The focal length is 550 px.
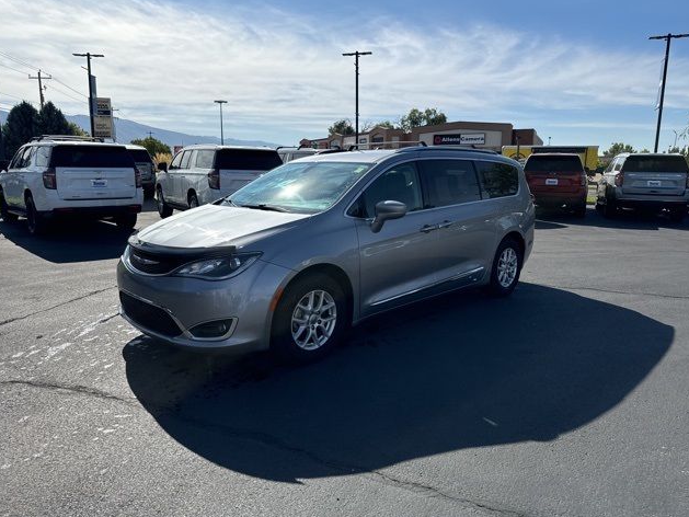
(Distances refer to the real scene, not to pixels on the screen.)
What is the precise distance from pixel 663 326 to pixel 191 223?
4.80m

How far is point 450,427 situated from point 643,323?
3.34 m

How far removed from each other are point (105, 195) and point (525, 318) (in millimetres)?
8441

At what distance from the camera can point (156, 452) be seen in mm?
3212

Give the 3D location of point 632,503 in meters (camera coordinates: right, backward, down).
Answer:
(1.46, -2.77, 1.24)

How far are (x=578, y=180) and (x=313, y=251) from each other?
1383cm

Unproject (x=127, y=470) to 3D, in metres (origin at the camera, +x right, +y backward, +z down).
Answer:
(-1.20, -3.03, 1.17)

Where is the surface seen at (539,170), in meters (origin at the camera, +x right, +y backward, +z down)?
(5.75, -16.18, -2.60)

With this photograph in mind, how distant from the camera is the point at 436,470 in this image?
3.07m

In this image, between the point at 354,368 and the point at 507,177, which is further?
the point at 507,177

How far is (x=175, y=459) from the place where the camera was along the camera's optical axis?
3153 millimetres

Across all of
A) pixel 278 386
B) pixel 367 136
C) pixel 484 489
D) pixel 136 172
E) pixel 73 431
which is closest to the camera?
pixel 484 489

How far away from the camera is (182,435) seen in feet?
11.2

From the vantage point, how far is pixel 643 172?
15.4 metres

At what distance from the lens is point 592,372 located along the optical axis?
4.42m

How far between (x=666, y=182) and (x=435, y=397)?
14269 millimetres

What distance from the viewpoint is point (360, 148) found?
702 centimetres

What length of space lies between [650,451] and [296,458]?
2.09 metres

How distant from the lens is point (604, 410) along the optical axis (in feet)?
12.4

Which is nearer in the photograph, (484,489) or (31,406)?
(484,489)

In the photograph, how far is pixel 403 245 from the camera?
5122 mm

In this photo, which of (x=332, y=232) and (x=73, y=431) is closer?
(x=73, y=431)

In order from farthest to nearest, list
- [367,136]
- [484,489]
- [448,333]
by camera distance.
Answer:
[367,136], [448,333], [484,489]
